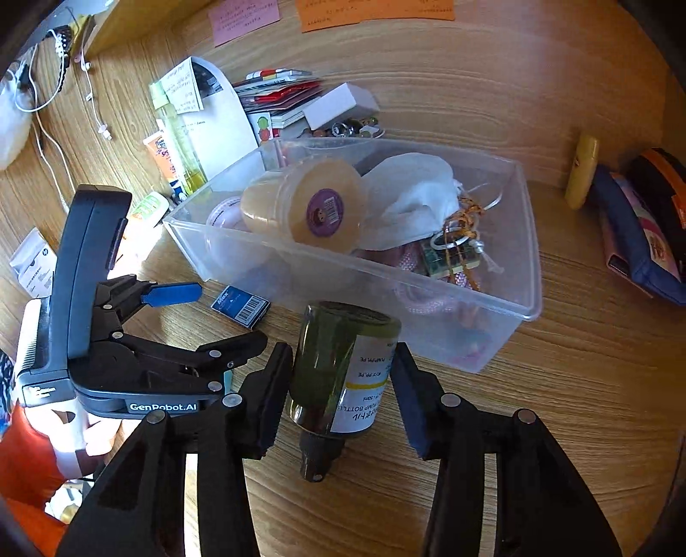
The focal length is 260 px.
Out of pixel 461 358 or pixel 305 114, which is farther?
pixel 305 114

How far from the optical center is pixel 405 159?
0.565 ft

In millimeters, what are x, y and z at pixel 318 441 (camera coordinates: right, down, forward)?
(-9, 65, 96)

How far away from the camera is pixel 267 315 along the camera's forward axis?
19.7 centimetres

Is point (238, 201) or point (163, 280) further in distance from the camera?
point (163, 280)

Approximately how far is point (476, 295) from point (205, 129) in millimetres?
390

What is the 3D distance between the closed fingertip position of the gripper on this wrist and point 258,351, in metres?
0.067

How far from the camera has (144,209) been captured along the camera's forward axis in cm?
32.8

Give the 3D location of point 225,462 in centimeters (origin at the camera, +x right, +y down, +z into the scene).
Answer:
(-2.8, 4.3, 5.0)

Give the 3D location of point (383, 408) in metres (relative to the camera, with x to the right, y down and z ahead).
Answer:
(0.025, 0.071, 0.140)

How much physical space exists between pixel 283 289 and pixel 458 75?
1.055 feet

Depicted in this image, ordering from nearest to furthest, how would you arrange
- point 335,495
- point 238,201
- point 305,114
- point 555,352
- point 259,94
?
point 335,495 < point 555,352 < point 238,201 < point 259,94 < point 305,114

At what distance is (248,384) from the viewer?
8.6 centimetres

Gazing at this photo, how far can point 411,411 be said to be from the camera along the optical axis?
3.09 inches

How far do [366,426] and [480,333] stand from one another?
6.6cm

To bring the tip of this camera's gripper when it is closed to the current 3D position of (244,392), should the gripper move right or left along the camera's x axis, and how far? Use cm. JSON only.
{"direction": "left", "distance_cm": 3.4}

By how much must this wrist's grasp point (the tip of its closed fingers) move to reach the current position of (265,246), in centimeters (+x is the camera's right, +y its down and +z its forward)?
(-4.0, -5.7, 0.7)

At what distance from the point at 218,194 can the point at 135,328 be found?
16.4 cm

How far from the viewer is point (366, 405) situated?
98 millimetres

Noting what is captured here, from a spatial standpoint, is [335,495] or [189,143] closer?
[335,495]

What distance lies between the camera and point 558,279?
170 millimetres

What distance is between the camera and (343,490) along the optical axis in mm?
111

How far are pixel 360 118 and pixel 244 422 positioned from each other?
13.67 inches

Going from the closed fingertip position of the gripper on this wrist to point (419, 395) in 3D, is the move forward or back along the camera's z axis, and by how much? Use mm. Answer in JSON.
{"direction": "back", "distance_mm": 50}

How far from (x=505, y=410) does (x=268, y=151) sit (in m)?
0.315

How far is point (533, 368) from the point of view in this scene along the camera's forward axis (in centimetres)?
13.2

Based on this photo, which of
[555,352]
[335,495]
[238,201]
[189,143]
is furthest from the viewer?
[189,143]
